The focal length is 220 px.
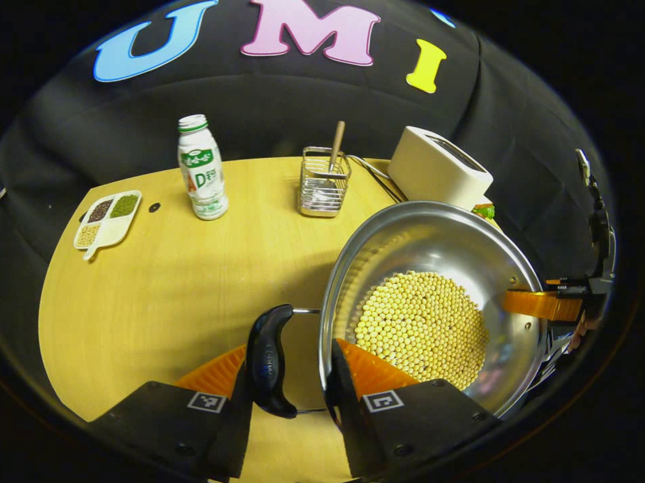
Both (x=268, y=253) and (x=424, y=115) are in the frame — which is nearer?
(x=268, y=253)

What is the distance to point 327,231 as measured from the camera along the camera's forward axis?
370 millimetres

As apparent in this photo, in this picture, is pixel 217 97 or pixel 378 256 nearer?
pixel 378 256

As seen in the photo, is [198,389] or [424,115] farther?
[424,115]

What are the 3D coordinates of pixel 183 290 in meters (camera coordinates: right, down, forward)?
(-0.192, 0.078, 0.249)

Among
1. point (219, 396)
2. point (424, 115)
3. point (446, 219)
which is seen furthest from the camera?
point (424, 115)

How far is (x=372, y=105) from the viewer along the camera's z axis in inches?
20.40

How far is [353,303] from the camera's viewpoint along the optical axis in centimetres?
18.7

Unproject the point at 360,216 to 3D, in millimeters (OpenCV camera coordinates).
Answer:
(73, -54, 410)

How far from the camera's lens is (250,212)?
371 millimetres

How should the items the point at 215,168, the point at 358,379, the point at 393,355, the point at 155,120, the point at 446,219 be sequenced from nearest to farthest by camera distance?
1. the point at 358,379
2. the point at 393,355
3. the point at 446,219
4. the point at 215,168
5. the point at 155,120

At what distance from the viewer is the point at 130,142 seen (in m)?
0.327

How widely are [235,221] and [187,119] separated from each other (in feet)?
0.699

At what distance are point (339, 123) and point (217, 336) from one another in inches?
17.10

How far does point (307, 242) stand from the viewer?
13.64 inches

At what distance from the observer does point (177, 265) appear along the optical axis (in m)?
0.272

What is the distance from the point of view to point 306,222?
378 millimetres

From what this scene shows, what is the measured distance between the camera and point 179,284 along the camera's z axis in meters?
0.253

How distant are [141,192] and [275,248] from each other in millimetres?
371

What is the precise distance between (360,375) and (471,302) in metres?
0.220

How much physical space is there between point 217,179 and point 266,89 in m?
0.331

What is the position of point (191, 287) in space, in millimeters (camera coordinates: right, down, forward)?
(-182, 73, 256)

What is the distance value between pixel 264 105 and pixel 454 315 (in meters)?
0.607
